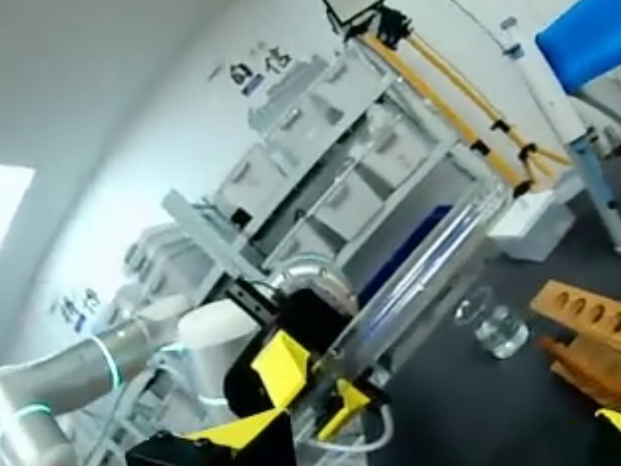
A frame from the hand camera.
**Tell me how far into the scene the spot at (538,120) sits, measured from the camera. Answer in cm. A rough figure will do.**
Its depth is about 233 centimetres.

**How far is the spot at (257,184) from where the picture was taken? Answer in cm. A rough figure will do.**
198 centimetres.

**So how far away from us is the spot at (373,140) in this picture? Answer in cm. A rough figure will do.**
I'd estimate 180 centimetres.

**Compute the depth of the spot at (339,259) in camera coordinates. Answer in cm. A rough figure will do.**
It's 194 centimetres away.

**What depth does the camera see the spot at (84,267) at? Answer in cm. A rough figure will do.**
I'd say 269 centimetres.

**Compute the depth of the spot at (528,126) in camera coordinates. Answer in cm. A rough figure will do.**
234 centimetres.

**Tell me the distance from the camera to the spot at (480,82). Answer in cm. A rough figure will do.**
Its depth is about 237 centimetres.

**Any idea how far the spot at (538,120) is from the spot at (373,140)? Answer in cm. A rough figure will do.**
About 131 centimetres, straight-line.

